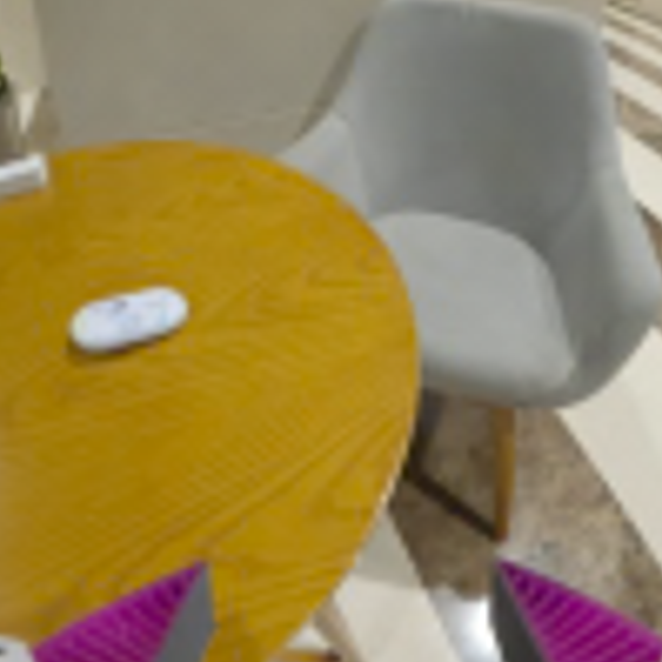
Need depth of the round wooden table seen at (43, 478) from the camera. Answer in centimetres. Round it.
Depth: 40 centimetres.
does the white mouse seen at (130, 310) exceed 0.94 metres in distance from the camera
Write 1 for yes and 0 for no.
0
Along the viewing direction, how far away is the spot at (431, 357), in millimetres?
Roughly 965 millimetres from the viewpoint.
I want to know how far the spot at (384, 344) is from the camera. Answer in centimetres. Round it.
50 centimetres.
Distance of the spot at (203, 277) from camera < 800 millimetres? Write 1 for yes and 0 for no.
1
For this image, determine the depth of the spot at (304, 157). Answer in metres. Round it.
It's about 1.09 metres away.
